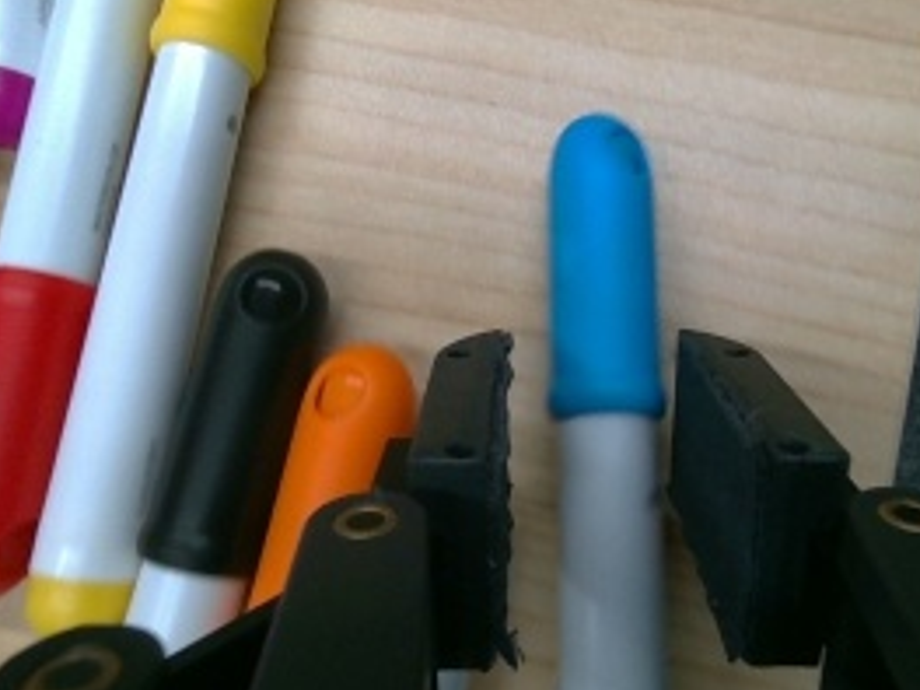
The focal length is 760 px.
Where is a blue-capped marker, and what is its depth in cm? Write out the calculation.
Position in the image: (606, 401)
Opposite edges: (561, 438), (656, 437)
Size in the image = √((656 − 561)² + (438 − 437)²) = 95 px
Actual size ≈ 1.2 cm
Depth = focal length × actual size / size in the image = 760 × 1.2 / 95 = 9.6 cm
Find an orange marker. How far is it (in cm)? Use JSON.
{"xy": [355, 415], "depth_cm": 10.6}
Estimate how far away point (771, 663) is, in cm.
7.6
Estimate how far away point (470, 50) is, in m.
0.13
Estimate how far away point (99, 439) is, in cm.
10.8
